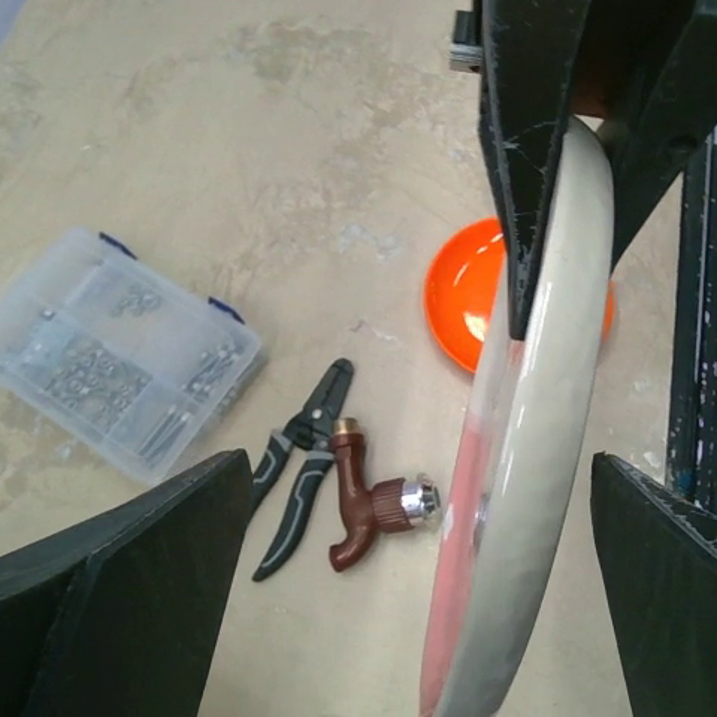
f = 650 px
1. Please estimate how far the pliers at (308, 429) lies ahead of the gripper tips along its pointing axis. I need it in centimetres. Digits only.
21.1
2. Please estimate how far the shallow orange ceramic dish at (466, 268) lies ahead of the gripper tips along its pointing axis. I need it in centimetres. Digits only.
33.7
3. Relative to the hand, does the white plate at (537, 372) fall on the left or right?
right
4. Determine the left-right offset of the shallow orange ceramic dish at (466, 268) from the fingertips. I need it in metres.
0.021 right
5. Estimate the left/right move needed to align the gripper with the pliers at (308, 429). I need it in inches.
4.0 left
